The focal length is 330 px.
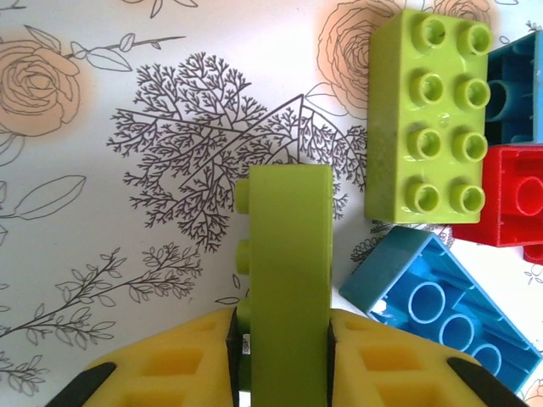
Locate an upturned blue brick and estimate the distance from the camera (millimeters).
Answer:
(441,301), 101 millimeters

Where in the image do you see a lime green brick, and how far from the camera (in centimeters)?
(288, 254), 8.0 centimeters

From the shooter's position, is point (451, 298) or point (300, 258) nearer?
point (300, 258)

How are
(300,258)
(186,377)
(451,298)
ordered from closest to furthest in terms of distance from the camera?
(186,377) → (300,258) → (451,298)

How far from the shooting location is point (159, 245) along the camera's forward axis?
0.332 feet

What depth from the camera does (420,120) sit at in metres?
0.098

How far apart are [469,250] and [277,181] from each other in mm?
94

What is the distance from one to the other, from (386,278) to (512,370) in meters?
0.059

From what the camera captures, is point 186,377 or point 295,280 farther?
point 295,280

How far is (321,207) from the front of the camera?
3.15 inches

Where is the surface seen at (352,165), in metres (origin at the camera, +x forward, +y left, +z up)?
(0.115, -0.027, 0.013)

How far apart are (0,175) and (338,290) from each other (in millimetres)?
108

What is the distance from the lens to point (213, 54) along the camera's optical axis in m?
0.102

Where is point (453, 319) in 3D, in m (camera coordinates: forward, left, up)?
(0.108, -0.059, -0.038)

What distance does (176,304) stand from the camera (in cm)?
10.3

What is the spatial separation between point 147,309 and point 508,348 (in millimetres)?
122

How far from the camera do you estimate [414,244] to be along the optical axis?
0.102m

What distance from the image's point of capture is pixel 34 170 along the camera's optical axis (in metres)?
0.092

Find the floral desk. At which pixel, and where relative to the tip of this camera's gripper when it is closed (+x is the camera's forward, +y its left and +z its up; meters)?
(127,170), offset (0.004, 0.045, 0.044)

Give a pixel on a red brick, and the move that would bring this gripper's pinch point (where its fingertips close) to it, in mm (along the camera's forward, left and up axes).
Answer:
(509, 195), offset (12, -74, 37)

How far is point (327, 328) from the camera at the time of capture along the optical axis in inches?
3.11
